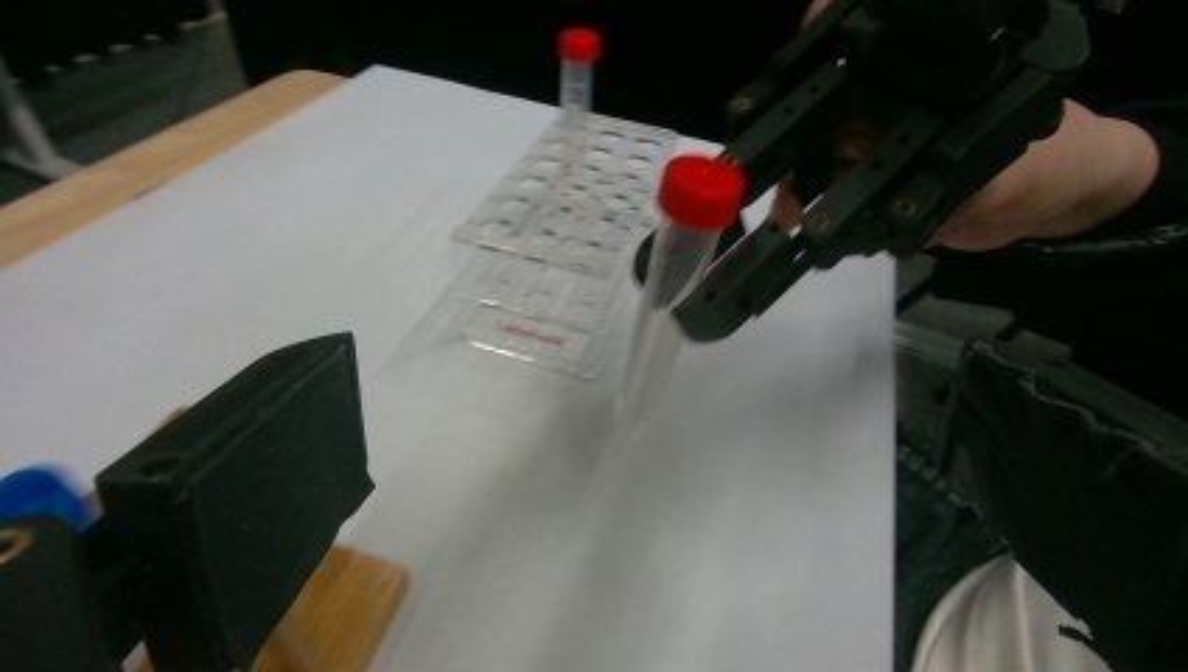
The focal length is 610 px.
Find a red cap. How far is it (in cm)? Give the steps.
Position in the image: (704, 183)
Endpoints: (659, 186), (739, 199)
Size in pixels = √((739 - 659)² + (199 - 186)²) = 81 px
True size ≈ 2.0 cm
Distance = focal length · true size / size in pixels = 610 · 2.0 / 81 = 15.1 cm
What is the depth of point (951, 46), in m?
0.170
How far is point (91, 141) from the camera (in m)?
1.594
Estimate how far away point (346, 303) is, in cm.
35.4
